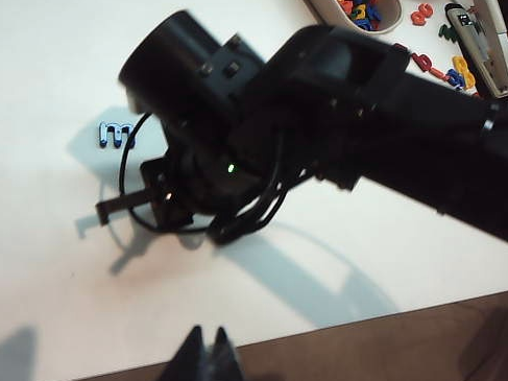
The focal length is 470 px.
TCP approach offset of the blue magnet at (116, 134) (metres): 0.354
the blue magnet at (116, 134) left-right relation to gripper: left
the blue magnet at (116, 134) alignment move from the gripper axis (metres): left: 0.130 / down: 0.130
